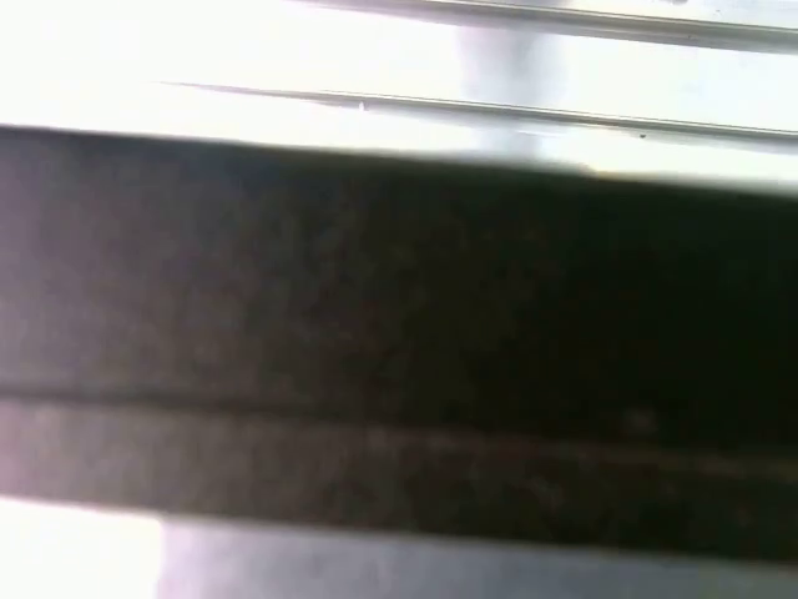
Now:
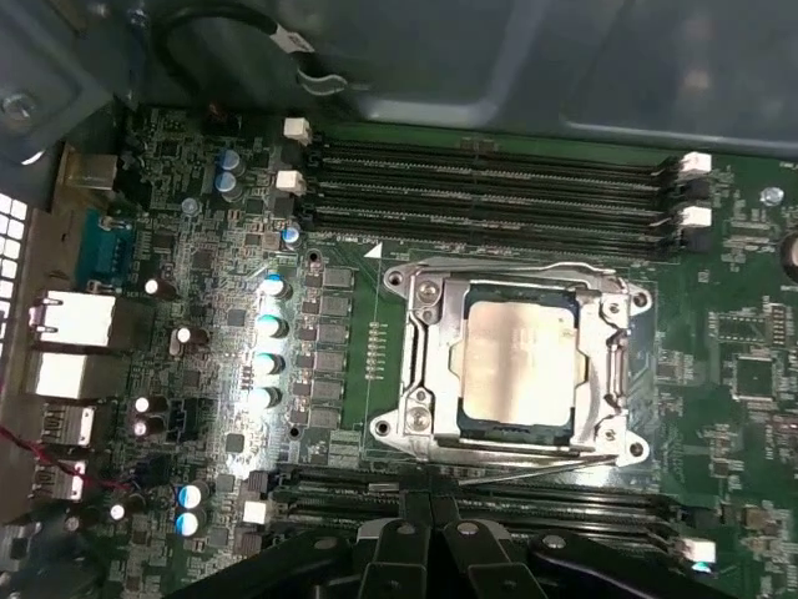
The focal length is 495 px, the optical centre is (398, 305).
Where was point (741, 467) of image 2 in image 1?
out of view
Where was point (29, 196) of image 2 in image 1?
out of view
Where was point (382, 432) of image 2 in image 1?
out of view
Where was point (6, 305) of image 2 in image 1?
out of view
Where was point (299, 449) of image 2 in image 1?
out of view
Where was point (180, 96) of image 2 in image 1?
out of view
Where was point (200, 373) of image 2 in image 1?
out of view
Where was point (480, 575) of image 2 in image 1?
on the gripper
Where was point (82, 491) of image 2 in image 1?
out of view
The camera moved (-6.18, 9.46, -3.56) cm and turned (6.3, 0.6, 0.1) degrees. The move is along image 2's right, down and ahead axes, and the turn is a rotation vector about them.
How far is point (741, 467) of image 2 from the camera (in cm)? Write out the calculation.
In image 1: out of view, so can't triangulate
Estimated depth ≈ 18.5 cm
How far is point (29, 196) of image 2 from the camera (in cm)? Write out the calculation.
In image 1: out of view, so can't triangulate
Estimated depth ≈ 15.6 cm
